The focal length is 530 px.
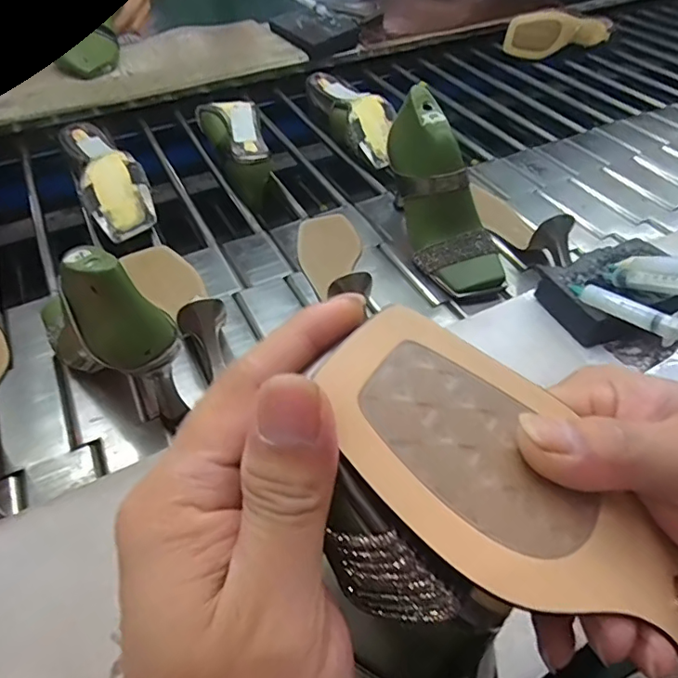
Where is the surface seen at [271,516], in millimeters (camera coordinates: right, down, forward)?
(-16, 43, 128)

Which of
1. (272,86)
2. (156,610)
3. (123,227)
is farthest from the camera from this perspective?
(272,86)

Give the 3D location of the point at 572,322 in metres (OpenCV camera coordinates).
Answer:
(0.211, -0.015, 0.477)

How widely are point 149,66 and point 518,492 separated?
40.88 inches

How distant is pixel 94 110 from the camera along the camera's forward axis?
91.6cm

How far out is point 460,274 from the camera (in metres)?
0.589

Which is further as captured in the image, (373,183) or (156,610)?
(373,183)

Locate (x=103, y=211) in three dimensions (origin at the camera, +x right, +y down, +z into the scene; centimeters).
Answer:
(-29.6, -16.1, 66.7)

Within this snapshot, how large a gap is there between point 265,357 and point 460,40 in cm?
121.2

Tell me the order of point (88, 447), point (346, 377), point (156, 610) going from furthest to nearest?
point (88, 447), point (346, 377), point (156, 610)

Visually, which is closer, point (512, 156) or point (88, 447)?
point (88, 447)

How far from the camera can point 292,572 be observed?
12.7 cm

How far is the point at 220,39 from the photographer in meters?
1.033

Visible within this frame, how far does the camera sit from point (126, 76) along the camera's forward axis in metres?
0.934

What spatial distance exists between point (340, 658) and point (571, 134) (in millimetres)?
923

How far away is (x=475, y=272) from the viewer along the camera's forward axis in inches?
23.17

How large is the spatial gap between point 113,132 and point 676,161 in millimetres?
922

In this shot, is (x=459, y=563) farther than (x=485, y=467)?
No

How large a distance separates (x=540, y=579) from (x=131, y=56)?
1.129m

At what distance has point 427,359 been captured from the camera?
17.6cm

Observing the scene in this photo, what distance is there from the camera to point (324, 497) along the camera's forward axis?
0.135 meters

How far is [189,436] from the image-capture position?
0.146 m

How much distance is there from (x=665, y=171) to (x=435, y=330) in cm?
79.7
